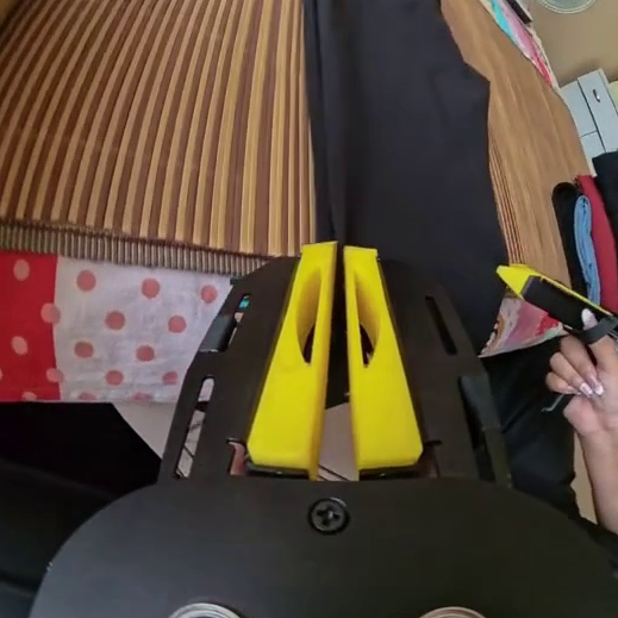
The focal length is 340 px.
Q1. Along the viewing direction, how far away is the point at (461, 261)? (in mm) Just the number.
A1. 286

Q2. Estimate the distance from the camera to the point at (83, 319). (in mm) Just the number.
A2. 158

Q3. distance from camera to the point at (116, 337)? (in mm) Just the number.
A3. 171

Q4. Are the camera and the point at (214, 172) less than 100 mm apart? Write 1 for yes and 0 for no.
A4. 0

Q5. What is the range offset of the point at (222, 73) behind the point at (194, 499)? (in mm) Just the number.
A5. 143

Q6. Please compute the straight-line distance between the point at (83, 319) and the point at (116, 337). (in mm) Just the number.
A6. 20

